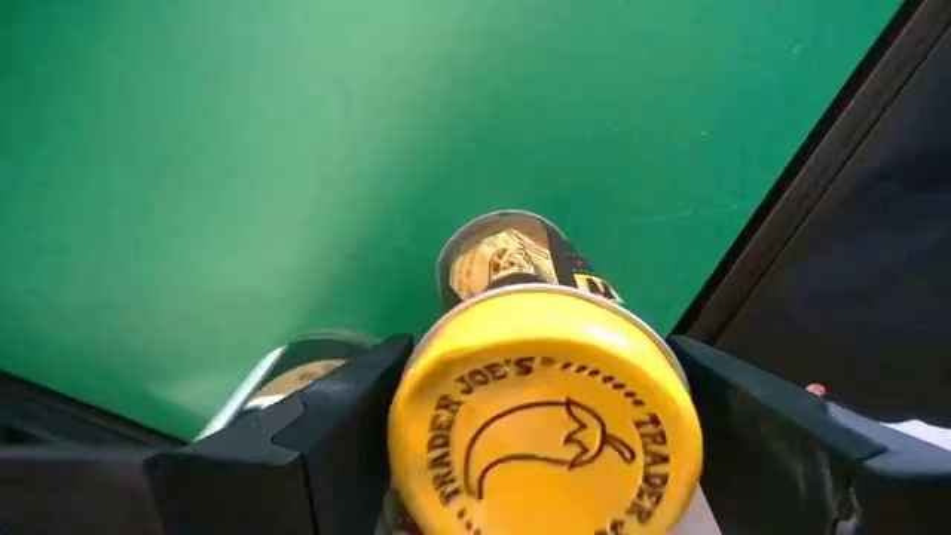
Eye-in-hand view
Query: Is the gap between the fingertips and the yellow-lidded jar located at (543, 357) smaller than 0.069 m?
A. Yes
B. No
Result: A.
